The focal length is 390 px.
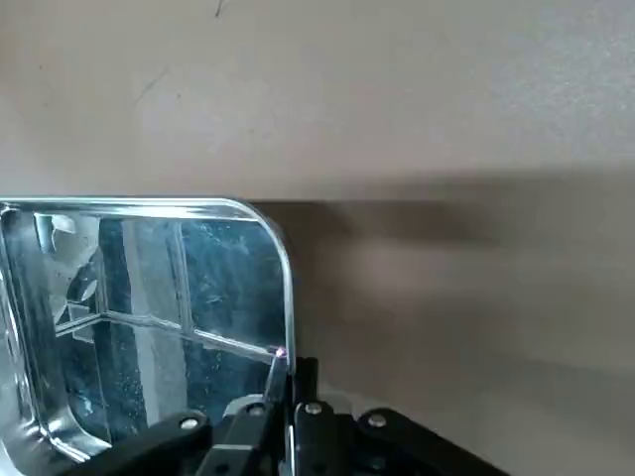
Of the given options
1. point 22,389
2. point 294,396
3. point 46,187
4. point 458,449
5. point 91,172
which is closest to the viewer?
point 458,449

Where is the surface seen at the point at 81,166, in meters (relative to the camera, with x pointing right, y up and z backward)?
(-0.187, 0.058, -0.300)

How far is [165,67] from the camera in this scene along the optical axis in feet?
0.766

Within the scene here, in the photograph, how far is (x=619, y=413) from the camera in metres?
0.148

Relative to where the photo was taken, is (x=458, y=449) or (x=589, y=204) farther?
(x=589, y=204)

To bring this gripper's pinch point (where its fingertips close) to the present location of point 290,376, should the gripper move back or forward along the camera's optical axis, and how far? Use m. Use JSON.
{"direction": "back", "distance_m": 0.022}

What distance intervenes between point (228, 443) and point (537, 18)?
0.167 metres

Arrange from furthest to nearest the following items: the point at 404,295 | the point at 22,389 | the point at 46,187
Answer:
the point at 46,187 > the point at 22,389 > the point at 404,295

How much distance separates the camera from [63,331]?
0.250 m

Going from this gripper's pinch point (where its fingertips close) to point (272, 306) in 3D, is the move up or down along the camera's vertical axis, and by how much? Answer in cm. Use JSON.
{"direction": "up", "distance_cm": 2.1}

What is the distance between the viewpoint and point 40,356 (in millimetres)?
249

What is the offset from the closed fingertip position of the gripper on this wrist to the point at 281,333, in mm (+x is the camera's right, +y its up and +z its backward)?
(-10, 7, -39)

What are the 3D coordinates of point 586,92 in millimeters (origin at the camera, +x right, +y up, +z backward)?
(93, 51, -133)

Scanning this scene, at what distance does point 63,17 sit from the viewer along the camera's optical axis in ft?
0.899

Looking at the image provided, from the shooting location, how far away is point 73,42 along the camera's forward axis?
27.4 cm

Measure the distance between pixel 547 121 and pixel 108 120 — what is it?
0.891ft

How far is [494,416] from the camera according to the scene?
0.173m

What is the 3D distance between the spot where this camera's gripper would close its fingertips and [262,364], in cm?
5.3

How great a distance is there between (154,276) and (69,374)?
0.346 feet

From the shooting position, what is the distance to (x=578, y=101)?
0.134m

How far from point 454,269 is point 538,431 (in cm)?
7.9

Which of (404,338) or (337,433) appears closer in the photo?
(337,433)

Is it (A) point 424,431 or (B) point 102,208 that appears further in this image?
(B) point 102,208

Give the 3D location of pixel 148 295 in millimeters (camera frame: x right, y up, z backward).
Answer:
(-100, -33, -226)

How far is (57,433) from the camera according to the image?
0.254 m

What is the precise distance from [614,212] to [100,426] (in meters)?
0.308
